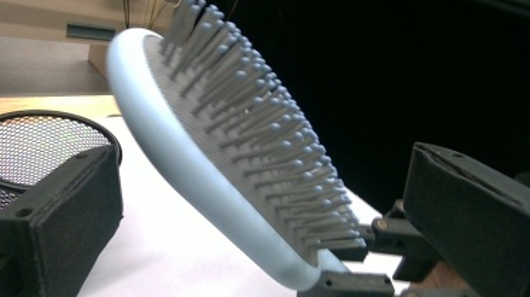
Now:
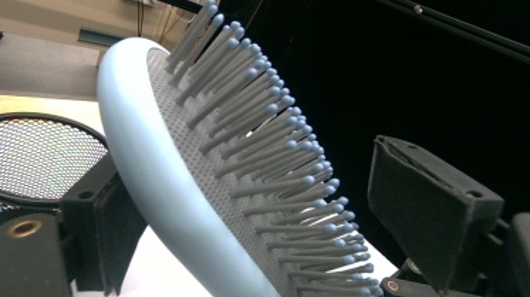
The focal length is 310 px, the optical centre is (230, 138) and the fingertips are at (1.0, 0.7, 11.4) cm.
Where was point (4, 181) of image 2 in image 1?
[16, 174]
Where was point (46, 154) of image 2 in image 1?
[50, 147]
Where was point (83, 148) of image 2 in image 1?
[84, 139]
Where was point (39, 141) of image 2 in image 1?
[41, 136]
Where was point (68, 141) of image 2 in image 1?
[69, 134]
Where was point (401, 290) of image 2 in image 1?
[389, 227]
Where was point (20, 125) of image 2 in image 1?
[22, 123]
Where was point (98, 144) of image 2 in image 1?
[98, 134]
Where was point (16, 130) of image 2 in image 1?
[18, 127]
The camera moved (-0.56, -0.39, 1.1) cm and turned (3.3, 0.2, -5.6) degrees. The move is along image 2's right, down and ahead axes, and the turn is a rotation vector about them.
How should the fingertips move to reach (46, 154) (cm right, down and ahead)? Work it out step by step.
Match in image 1: (50, 147)
Lens distortion: small
Corrected for the turn = (50, 147) rotated by (-3.3, -0.2, 5.6) degrees = (47, 147)
Shift in y = 147 − 154 = -7 px, too small to triangulate
Depth ≈ 22.0 cm
Right of the camera ≈ -13.2 cm
Down from the camera ≈ 1.2 cm
From the fingertips = (right, down, depth) − fingertips = (-13.2, 1.2, 22.0) − (1.0, 0.7, 11.4) = (-14.2, 0.5, 10.6) cm
Is that point where the fingertips would close? no
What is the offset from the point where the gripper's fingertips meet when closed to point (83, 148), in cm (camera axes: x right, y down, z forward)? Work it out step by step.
Match in image 1: (84, 139)
Lens distortion: small
Corrected for the turn = (84, 139) rotated by (-3.3, -0.2, 5.6) degrees = (82, 143)
Shift in y = 143 − 148 = -5 px, too small to triangulate
Depth ≈ 22.6 cm
Right of the camera ≈ -10.9 cm
Down from the camera ≈ 0.8 cm
From the fingertips = (right, down, depth) − fingertips = (-10.9, 0.8, 22.6) − (1.0, 0.7, 11.4) = (-11.9, 0.1, 11.2) cm
Is that point where the fingertips would close? no
